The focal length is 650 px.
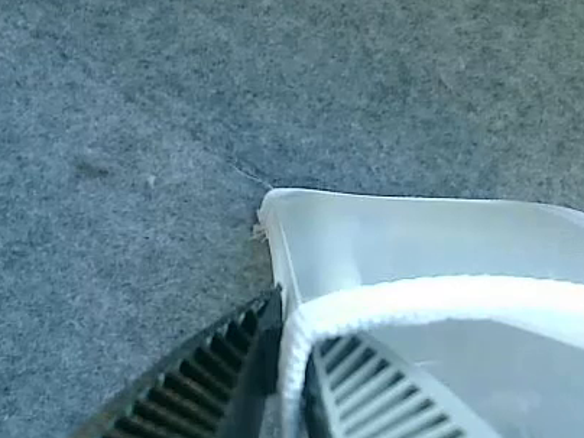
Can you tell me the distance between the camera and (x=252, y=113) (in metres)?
0.34

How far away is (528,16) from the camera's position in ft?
1.20

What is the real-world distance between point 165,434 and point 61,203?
0.24 m

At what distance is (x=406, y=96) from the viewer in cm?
34.4

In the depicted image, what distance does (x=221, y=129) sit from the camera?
0.33 meters

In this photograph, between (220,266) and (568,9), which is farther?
(568,9)

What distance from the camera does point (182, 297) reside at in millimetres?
304

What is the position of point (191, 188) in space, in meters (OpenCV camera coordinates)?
(-0.049, -0.015, 0.320)

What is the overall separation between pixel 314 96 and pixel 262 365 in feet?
0.79

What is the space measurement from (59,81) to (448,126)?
7.88 inches

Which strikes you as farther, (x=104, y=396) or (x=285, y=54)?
(x=285, y=54)

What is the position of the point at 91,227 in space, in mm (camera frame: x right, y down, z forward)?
(-95, 4, 311)

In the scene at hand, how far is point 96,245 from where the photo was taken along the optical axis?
0.31 meters

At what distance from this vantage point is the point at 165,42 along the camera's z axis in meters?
0.34

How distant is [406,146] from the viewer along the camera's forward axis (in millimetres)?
336

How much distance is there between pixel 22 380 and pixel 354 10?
24.9 cm
